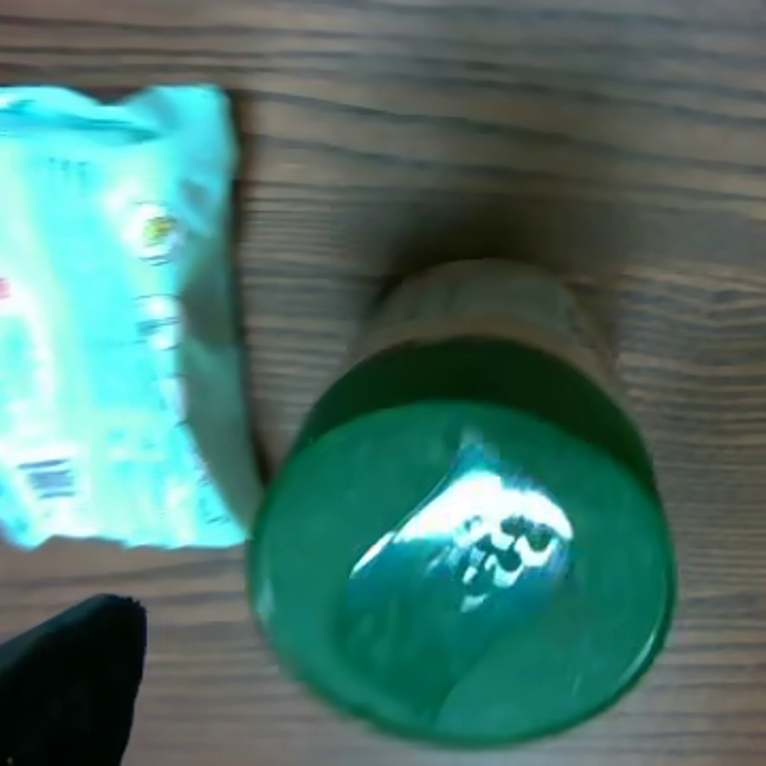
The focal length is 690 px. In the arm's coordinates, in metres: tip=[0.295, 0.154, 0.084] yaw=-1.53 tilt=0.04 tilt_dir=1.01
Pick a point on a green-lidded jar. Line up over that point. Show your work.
Green-lidded jar: at (464, 564)
Going straight down, the gripper lands at: (476, 607)
Error right in the picture ≈ -0.002 m
Error up in the picture ≈ 0.007 m
Picture right, in the arm's axes = (cos(yaw), sin(yaw)) = (cos(-1.53), sin(-1.53)) = (0.041, -0.999)
Picture up, in the arm's axes = (-sin(yaw), cos(yaw)) = (0.999, 0.041)
Move = error right · picture right + error up · picture up = -0.002 · (0.041, -0.999) + 0.007 · (0.999, 0.041) = (0.007, 0.002) m
Goal = tip + move = (0.295, 0.154) + (0.007, 0.002) = (0.302, 0.156) m
Length of the move = √(0.007² + 0.002²) = 0.007 m
Lined up before moving (within 0.02 m)? 0.007 < 0.02, so yes
